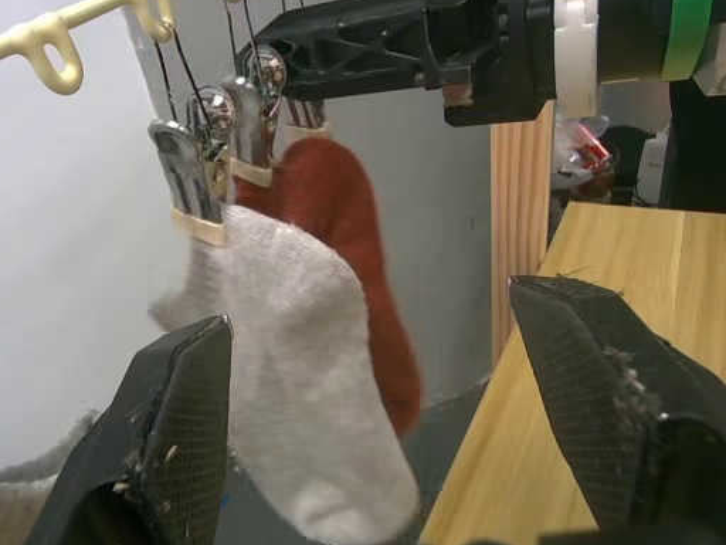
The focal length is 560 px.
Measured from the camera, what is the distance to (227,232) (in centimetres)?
17.2

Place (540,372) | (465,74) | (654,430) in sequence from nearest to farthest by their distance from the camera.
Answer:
1. (654,430)
2. (540,372)
3. (465,74)

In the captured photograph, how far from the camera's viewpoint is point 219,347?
98 millimetres

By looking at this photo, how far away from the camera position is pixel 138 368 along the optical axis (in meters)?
0.078

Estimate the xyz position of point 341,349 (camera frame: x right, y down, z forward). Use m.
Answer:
(-0.007, 0.026, 0.188)

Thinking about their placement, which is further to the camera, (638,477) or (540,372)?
(540,372)

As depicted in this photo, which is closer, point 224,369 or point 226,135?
point 224,369

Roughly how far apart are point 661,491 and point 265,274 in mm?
128

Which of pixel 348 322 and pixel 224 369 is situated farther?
pixel 348 322

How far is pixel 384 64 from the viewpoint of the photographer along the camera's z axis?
16.9 cm

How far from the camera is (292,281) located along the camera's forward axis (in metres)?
0.172

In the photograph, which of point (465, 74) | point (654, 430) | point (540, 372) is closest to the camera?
point (654, 430)

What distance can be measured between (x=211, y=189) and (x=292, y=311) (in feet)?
0.147

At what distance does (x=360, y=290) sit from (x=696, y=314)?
0.331 m

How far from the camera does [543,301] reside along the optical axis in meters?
0.092

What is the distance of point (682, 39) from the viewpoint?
5.74 inches

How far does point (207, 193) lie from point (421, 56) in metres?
0.074

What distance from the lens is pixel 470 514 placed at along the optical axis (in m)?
0.313

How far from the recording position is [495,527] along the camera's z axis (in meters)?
0.304

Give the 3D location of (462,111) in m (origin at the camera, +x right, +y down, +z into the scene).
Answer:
(0.030, -0.048, 0.171)

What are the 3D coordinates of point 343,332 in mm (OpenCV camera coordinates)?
(-6, 20, 185)

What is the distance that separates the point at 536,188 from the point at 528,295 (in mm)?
367
